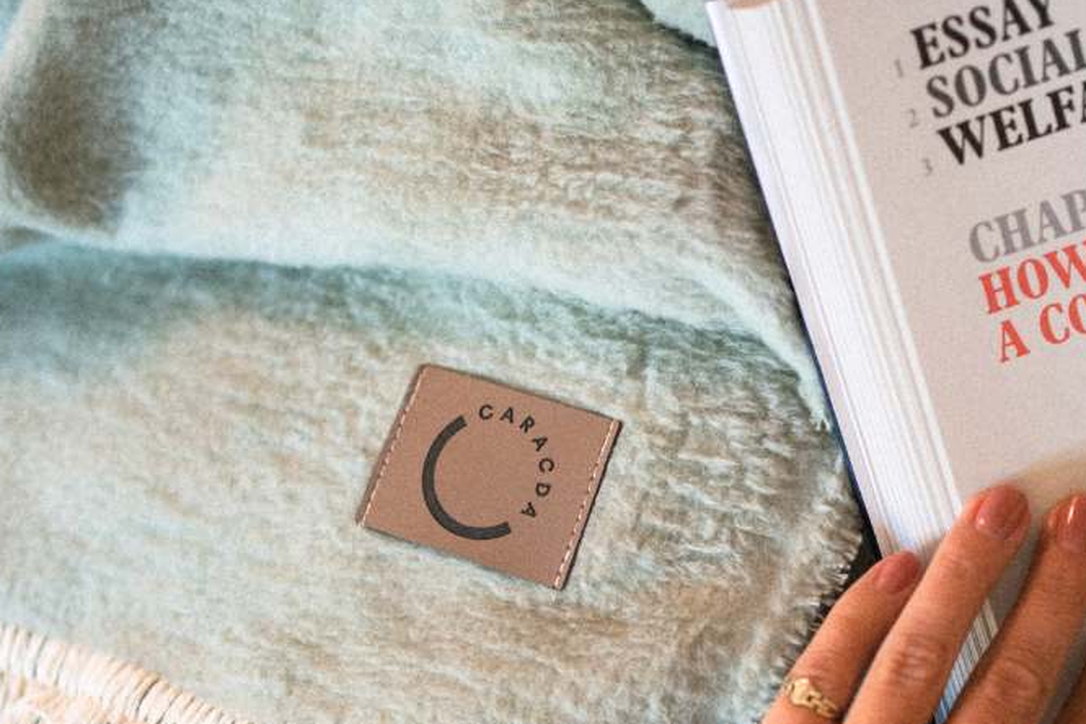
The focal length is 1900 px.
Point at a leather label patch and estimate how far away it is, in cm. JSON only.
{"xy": [490, 475], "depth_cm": 46.1}
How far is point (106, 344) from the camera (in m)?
0.51
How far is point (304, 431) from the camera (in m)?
0.48
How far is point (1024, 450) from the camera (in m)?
0.42
